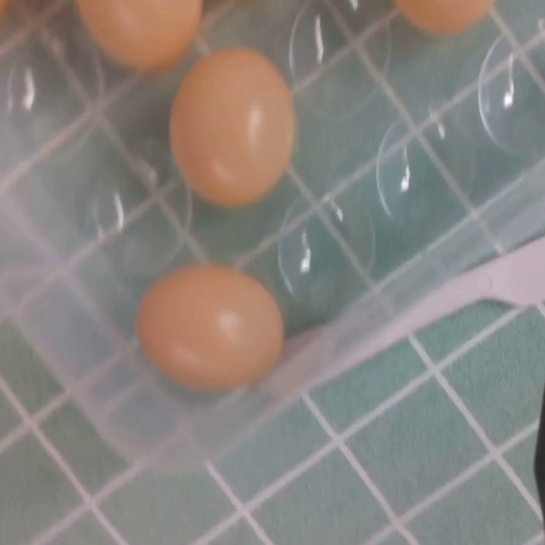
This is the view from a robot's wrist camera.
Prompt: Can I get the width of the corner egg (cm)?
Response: 5.3 centimeters

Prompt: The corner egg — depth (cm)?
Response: 23.9 centimeters

